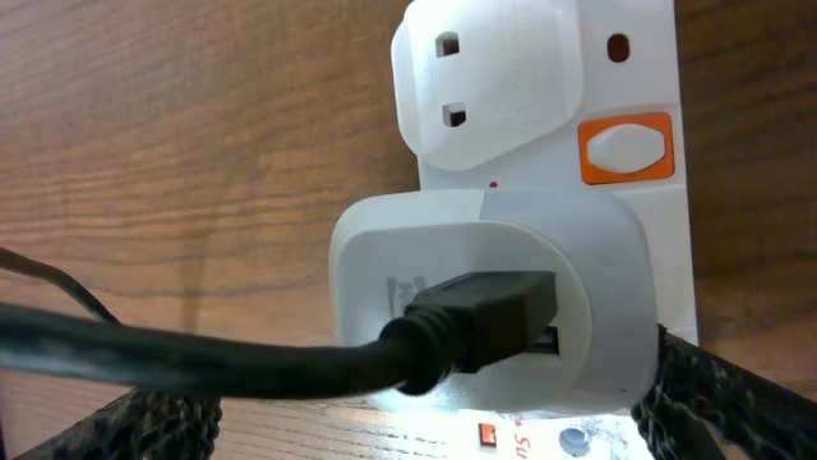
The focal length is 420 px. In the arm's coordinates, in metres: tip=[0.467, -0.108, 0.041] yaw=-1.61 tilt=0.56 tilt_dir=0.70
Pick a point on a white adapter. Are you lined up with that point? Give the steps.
White adapter: at (538, 81)
Going straight down, the gripper lands at: (403, 380)
Error right in the picture ≈ 0.027 m
Error up in the picture ≈ 0.070 m
Picture right, in the arm's axes = (cos(yaw), sin(yaw)) = (cos(-1.61), sin(-1.61)) = (-0.039, -0.999)
Picture up, in the arm's axes = (-sin(yaw), cos(yaw)) = (0.999, -0.039)
Move = error right * picture right + error up * picture up = 0.027 * (-0.039, -0.999) + 0.070 * (0.999, -0.039) = (0.069, -0.030) m
Target = tip + move = (0.467, -0.108) + (0.069, -0.030) = (0.536, -0.138) m
Distance to move = sqrt(0.069^2 + (-0.030)^2) = 0.075 m
Lined up (within 0.02 m)? 0.075 >= 0.02, so no
